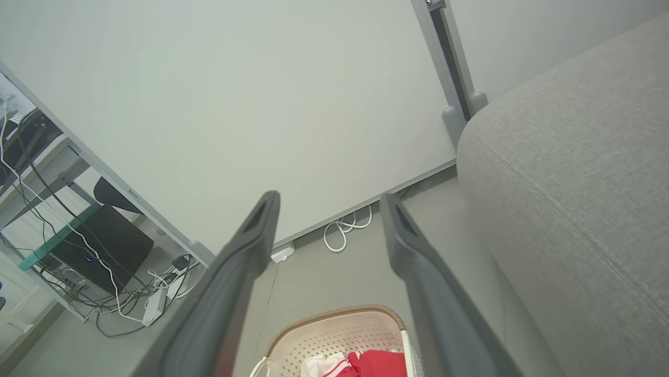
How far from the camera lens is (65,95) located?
2.130 ft

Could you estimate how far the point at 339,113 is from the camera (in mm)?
693

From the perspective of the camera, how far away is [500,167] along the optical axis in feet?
1.030

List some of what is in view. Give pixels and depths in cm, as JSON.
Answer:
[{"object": "red clothing", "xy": [376, 362], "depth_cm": 39.1}]

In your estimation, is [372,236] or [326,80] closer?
[326,80]

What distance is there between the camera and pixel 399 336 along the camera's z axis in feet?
1.534

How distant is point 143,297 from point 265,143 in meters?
1.242

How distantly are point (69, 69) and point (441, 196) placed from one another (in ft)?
3.549

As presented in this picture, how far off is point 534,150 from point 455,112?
17.94 inches

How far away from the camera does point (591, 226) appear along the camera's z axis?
0.649 feet

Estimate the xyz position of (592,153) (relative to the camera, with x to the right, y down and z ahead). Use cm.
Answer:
(24.2, -3.0, 22.7)

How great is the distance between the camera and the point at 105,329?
1.283 metres

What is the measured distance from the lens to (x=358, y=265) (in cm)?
76.0

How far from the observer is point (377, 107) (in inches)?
27.01

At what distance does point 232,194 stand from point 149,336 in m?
0.787

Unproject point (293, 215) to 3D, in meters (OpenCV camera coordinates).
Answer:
(-0.136, 0.100, 0.871)

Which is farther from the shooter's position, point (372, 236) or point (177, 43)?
point (372, 236)

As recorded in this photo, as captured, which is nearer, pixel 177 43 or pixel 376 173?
pixel 177 43
